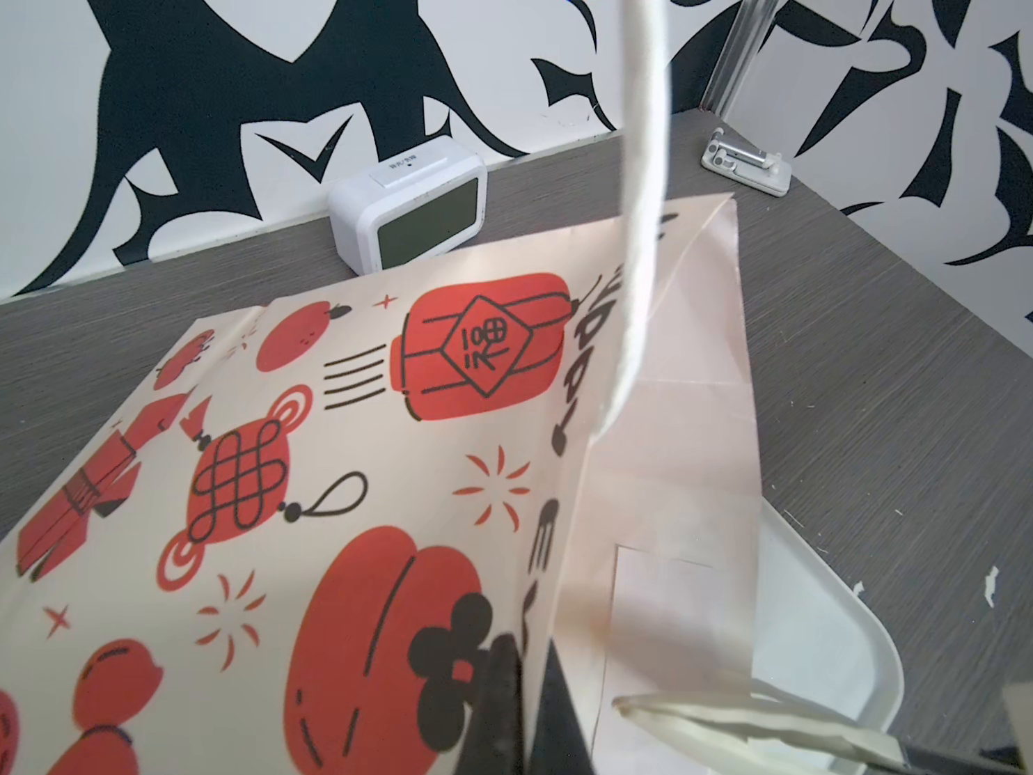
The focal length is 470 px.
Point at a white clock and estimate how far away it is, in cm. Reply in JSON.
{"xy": [406, 210], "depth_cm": 36.8}
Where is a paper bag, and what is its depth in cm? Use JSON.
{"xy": [206, 656], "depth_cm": 13.7}
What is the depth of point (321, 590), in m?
0.134
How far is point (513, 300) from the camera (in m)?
0.166
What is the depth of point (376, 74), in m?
0.423
